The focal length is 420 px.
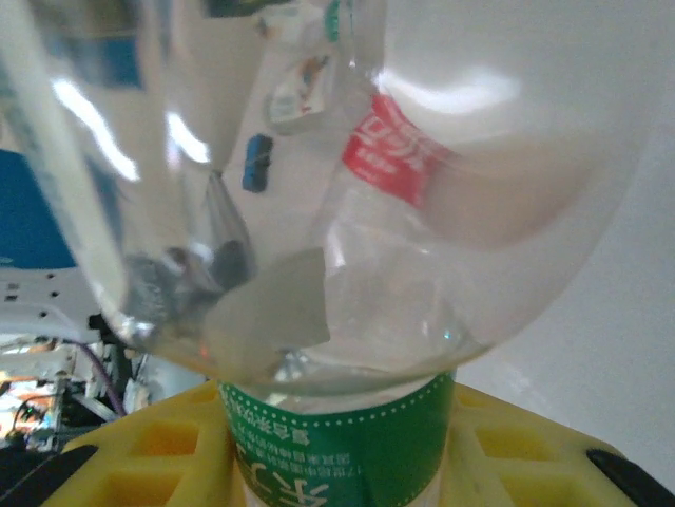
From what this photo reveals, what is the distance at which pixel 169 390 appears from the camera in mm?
664

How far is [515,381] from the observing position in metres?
0.199

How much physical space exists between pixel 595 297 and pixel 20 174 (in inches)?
25.58

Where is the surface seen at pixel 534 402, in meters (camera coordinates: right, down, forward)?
(0.092, 0.069, 0.190)

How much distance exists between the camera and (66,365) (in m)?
1.460

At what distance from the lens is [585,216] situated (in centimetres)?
17.6

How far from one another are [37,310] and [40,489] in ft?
1.176

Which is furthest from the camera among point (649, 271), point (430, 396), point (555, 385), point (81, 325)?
point (81, 325)

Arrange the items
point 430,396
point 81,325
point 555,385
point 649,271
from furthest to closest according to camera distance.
point 81,325
point 555,385
point 649,271
point 430,396

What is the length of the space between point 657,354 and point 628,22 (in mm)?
140

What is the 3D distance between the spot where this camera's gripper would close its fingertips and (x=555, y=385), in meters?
0.133

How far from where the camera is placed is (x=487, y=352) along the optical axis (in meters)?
0.209

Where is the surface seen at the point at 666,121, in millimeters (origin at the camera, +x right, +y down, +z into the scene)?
(131, -52, 163)

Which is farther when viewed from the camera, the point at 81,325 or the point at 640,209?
the point at 81,325

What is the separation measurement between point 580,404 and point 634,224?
7.8 cm

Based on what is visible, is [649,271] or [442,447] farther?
[649,271]

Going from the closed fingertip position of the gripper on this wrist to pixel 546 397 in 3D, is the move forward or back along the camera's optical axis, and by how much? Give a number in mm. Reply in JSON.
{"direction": "forward", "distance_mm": 91}

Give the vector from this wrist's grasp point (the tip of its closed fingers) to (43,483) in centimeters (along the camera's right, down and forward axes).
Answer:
(-4.1, -0.3, -3.9)

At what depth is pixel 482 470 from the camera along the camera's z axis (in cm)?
6.1

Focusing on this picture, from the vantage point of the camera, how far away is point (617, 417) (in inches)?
6.36

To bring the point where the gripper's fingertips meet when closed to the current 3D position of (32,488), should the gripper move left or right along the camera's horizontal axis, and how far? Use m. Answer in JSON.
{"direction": "left", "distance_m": 0.041}

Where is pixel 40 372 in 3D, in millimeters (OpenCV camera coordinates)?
(-1069, 430, 1488)

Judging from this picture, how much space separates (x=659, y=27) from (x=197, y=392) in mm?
220

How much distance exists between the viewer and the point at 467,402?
0.080 meters

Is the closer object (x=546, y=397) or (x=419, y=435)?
(x=419, y=435)

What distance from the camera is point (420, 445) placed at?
6.3 centimetres
